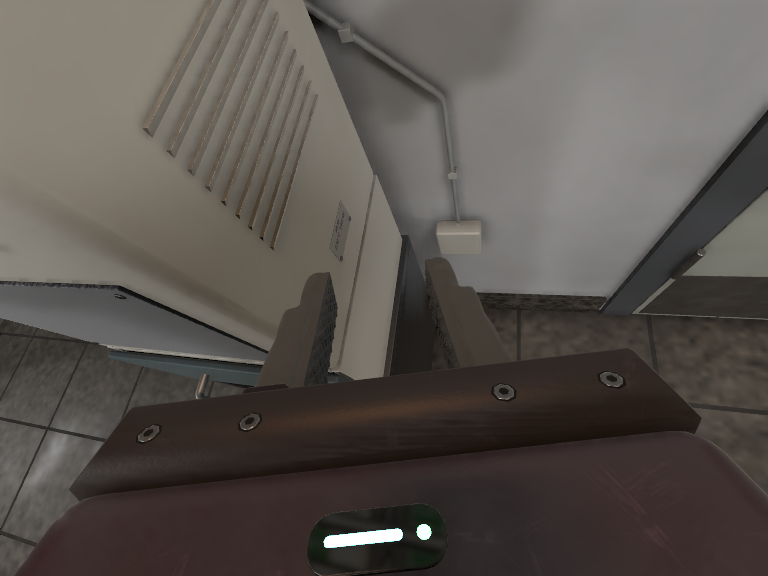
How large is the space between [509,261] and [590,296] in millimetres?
266

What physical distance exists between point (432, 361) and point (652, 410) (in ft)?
3.150

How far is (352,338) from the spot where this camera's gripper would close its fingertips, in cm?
28.0

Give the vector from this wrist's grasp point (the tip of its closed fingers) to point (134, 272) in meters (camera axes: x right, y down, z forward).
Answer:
(-0.122, -0.006, 0.013)

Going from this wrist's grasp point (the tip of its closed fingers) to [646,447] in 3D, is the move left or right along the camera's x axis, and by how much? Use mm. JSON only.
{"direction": "right", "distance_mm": 43}

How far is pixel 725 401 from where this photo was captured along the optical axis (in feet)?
2.617

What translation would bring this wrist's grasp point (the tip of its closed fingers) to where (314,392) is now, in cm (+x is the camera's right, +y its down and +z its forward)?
(-1.3, 2.4, -8.8)

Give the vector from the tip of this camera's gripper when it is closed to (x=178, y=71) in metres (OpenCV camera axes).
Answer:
(-0.103, -0.109, 0.018)

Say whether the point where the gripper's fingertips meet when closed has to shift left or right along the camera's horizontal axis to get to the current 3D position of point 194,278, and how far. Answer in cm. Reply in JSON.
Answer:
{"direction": "left", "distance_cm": 10.5}

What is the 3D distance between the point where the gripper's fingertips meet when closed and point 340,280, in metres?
0.235

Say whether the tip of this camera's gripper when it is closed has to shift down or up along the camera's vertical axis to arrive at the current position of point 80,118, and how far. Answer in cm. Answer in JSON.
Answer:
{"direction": "up", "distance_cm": 6.6}

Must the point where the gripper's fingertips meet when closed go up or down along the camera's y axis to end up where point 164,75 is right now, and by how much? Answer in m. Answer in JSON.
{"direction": "up", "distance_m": 0.105}

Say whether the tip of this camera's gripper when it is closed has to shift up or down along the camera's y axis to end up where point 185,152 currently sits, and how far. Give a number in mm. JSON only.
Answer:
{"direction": "up", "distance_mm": 71}

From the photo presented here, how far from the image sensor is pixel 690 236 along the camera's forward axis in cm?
58.2

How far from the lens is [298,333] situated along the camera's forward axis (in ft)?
0.387

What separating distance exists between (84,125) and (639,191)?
2.063 feet

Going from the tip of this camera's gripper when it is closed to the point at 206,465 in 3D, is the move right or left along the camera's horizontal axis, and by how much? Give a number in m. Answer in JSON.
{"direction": "left", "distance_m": 0.030}

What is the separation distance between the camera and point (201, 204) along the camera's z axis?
203mm

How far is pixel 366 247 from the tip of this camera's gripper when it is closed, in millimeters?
314

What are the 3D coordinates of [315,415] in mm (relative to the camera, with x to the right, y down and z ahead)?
(-14, 25, 70)
